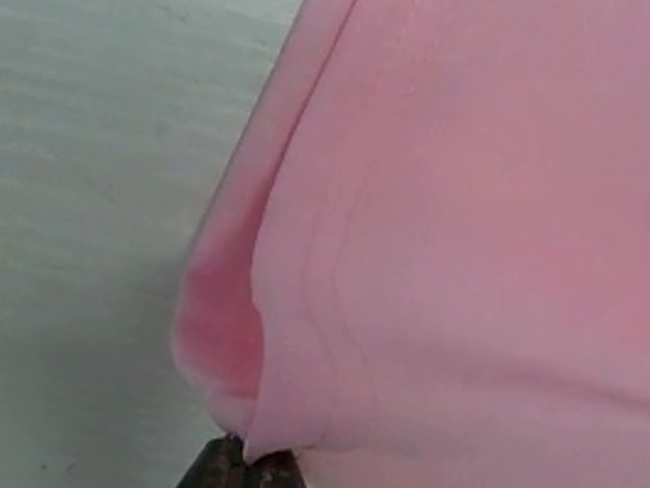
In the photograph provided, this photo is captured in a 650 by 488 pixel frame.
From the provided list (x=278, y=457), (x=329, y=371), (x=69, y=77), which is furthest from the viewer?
(x=329, y=371)

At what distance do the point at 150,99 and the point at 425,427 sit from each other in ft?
0.289

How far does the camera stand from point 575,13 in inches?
7.42

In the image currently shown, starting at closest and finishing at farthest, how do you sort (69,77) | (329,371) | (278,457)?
(278,457) < (69,77) < (329,371)

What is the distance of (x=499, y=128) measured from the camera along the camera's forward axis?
193 mm

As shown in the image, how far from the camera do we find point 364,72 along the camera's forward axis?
18.8 cm

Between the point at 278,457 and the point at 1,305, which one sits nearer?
the point at 278,457

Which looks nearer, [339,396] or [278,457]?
[278,457]

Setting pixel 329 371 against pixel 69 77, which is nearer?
pixel 69 77

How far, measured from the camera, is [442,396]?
0.665 feet

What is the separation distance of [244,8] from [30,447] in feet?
0.334

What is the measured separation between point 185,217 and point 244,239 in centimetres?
1.3

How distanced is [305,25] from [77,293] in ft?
0.224

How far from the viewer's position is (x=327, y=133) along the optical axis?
0.190 metres

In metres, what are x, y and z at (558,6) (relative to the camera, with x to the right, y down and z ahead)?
(0.043, -0.044, 0.188)

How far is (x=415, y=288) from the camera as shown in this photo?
0.196m

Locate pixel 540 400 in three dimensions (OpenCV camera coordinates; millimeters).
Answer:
(46, 34, 204)

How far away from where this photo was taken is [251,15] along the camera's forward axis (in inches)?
7.07

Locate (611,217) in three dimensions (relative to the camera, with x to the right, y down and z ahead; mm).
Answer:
(58, -5, 199)

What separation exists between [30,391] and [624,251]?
0.127 m

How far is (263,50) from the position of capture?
0.182 meters

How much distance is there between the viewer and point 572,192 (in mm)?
197
